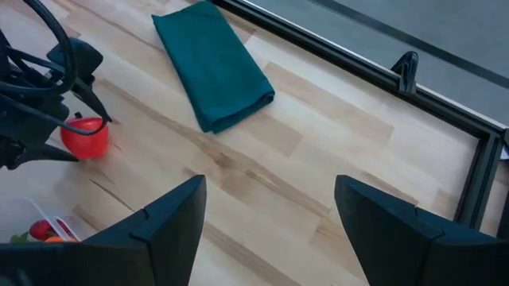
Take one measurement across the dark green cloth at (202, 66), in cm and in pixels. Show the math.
True size ~ 11.6 cm
Endpoints: (179, 77), (244, 48)
Size in pixels = sqrt((244 - 179)**2 + (77 - 48)**2) = 71 px
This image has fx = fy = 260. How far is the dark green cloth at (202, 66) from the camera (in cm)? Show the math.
Distance = focal length * true size / size in pixels = 260 * 11.6 / 71 = 42.5 cm
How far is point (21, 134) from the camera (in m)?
0.247
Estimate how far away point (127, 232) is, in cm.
6.0
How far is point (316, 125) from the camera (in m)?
0.389
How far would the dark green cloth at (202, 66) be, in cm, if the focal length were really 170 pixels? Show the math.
Distance = focal length * true size / size in pixels = 170 * 11.6 / 71 = 27.8 cm
